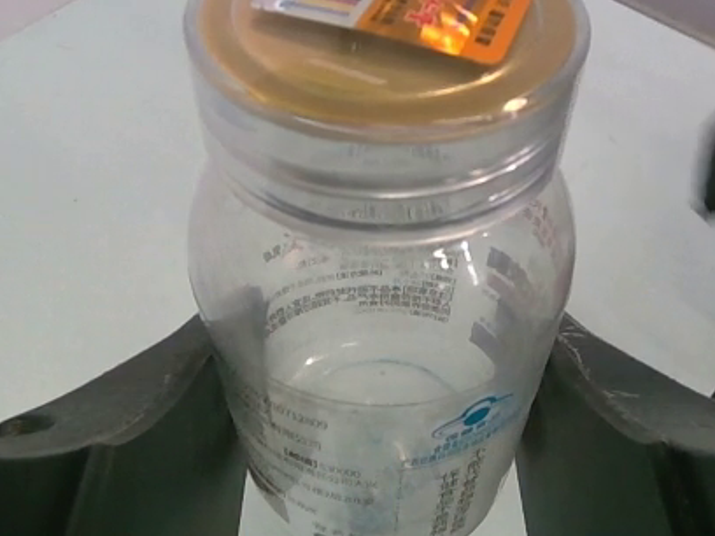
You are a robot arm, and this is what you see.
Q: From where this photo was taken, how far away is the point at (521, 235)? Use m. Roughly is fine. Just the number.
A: 0.08
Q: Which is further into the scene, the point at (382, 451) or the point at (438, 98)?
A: point at (382, 451)
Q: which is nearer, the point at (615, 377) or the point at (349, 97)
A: point at (349, 97)
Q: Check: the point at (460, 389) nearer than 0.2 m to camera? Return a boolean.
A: true
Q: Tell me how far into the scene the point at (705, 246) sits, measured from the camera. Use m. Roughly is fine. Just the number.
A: 0.52
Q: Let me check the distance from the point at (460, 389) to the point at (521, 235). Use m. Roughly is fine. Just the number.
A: 0.02
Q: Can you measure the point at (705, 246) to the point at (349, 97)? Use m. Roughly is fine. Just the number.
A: 0.53
